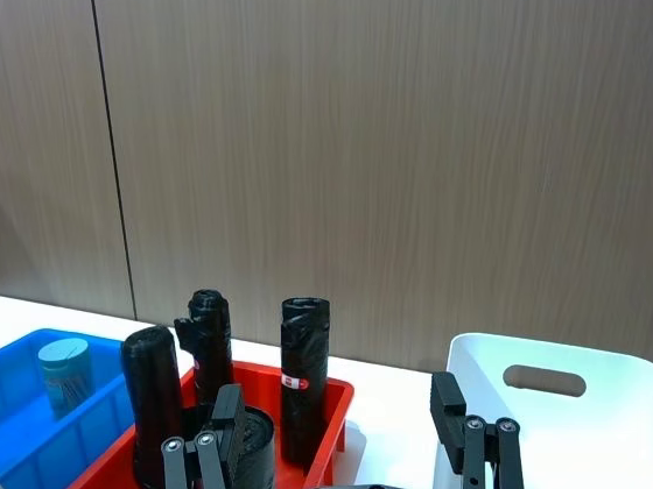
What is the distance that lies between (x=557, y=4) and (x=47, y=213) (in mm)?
749

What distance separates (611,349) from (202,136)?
22.45 inches

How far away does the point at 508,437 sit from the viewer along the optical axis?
13.6 cm

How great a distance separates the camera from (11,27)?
641 mm

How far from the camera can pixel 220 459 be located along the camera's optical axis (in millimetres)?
134

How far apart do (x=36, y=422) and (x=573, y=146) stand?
0.656 meters

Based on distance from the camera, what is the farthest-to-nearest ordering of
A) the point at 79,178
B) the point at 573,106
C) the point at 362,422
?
the point at 79,178
the point at 362,422
the point at 573,106

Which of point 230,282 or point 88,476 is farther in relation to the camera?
point 230,282

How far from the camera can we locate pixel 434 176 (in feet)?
1.756

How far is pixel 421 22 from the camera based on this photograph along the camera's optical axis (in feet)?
1.612

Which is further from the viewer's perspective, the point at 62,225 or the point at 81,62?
the point at 62,225

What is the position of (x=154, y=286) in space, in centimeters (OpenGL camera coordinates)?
(-26.5, -6.6, -70.7)

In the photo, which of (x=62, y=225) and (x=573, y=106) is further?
(x=62, y=225)

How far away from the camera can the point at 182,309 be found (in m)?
0.703

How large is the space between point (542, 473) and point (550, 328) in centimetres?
17.2

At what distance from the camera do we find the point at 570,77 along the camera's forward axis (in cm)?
46.3

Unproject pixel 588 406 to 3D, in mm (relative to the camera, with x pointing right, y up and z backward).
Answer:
(262, -163, -454)

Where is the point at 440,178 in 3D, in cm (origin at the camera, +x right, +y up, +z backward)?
(13.2, 7.7, -53.4)

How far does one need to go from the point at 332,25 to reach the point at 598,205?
35.4 cm

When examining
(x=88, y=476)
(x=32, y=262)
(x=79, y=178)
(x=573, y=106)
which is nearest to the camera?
(x=88, y=476)

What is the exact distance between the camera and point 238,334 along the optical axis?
0.688 metres

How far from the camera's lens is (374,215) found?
571mm

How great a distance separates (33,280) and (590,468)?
84.3 cm
